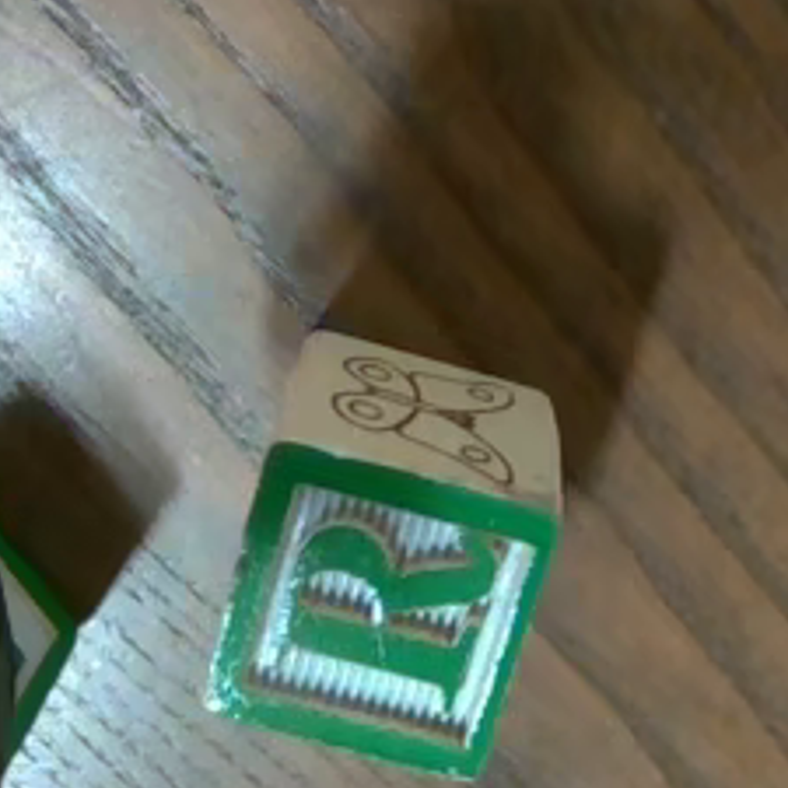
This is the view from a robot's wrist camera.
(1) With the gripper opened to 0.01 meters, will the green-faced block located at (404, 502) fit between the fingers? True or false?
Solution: False.
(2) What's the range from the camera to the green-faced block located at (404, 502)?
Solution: 103 millimeters.
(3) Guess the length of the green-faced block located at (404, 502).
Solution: 40 millimeters.
